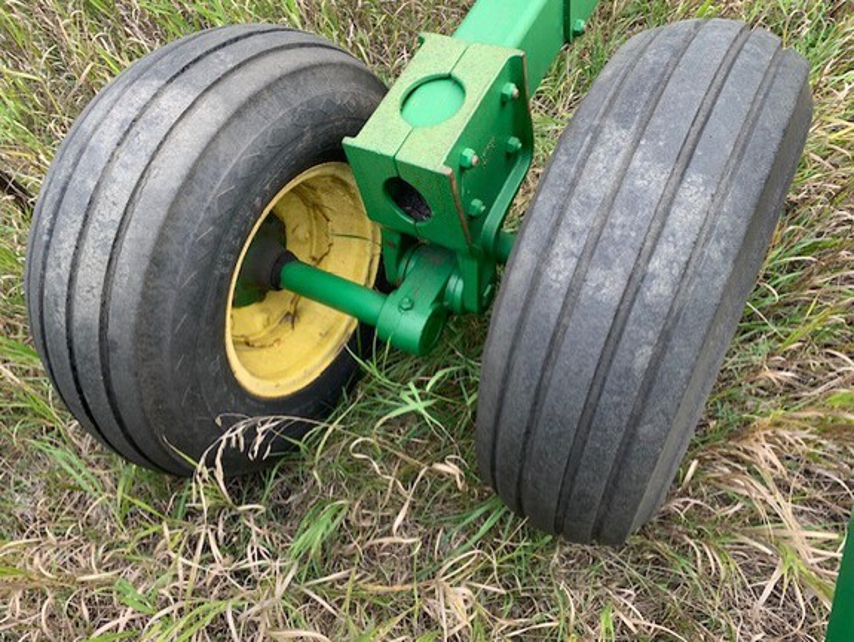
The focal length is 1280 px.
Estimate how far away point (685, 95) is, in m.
1.608
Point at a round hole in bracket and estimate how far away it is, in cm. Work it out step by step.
Pixel: (432, 101)
Edges: (403, 116), (462, 86)
Size in pixels = sqrt((462 - 403)**2 + (116 - 86)**2) = 66 px
Physical size ~ 8.6 cm
Distance from the camera = focal length * physical size / size in pixels = 1280 * 8.6 / 66 = 166.8 cm
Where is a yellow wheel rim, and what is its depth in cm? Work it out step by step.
Pixel: (288, 318)
Edges: (262, 396), (348, 167)
Size in pixels = sqrt((348 - 262)**2 + (396 - 167)**2) = 245 px
Physical size ~ 38.9 cm
Distance from the camera = focal length * physical size / size in pixels = 1280 * 38.9 / 245 = 203.2 cm
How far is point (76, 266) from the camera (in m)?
1.701
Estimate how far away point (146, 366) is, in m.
1.720
